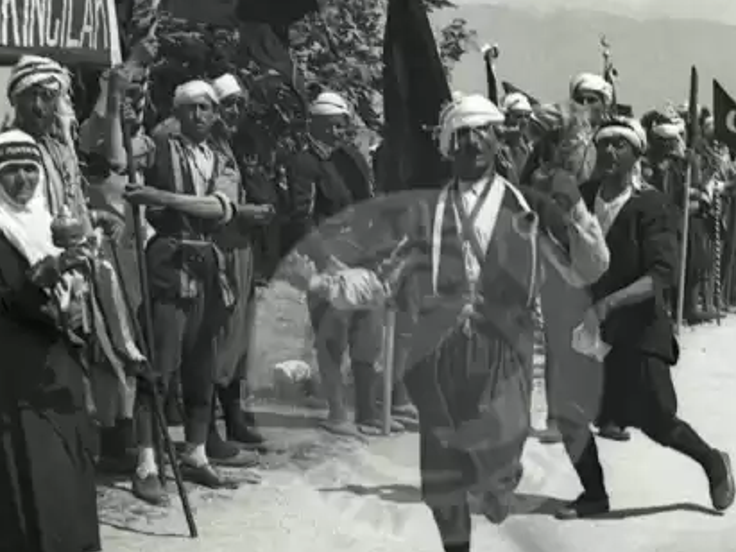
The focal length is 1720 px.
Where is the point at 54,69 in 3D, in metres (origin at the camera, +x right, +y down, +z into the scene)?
(-1.04, -0.69, 5.76)

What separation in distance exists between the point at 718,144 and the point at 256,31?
10.0ft

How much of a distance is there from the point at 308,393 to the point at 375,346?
37 centimetres

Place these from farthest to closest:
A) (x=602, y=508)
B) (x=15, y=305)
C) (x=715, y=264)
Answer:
(x=715, y=264) > (x=602, y=508) > (x=15, y=305)

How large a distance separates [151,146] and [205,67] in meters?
0.41

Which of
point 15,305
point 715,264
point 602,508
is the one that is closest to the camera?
point 15,305

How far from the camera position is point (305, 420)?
7.51 m

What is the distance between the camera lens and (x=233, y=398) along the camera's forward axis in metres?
7.43

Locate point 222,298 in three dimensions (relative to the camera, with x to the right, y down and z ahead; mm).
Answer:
(-610, 95, 7232)

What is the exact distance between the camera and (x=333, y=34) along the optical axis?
6.73 m

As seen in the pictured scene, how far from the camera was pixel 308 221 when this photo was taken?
24.4 feet

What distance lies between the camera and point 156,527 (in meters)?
6.36

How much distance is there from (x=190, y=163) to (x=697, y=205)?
3749mm

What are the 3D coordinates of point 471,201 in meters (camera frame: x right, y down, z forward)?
(0.36, -0.25, 5.90)

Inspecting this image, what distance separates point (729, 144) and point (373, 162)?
2.67m

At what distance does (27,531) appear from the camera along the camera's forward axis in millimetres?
5578

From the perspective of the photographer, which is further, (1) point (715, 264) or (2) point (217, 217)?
(1) point (715, 264)

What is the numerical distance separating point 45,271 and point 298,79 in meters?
1.93

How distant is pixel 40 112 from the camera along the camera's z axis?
5.74 m

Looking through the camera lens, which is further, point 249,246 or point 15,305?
point 249,246

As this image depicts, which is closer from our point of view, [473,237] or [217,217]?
[473,237]

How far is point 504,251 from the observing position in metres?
5.91

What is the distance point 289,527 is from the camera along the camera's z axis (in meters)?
6.22
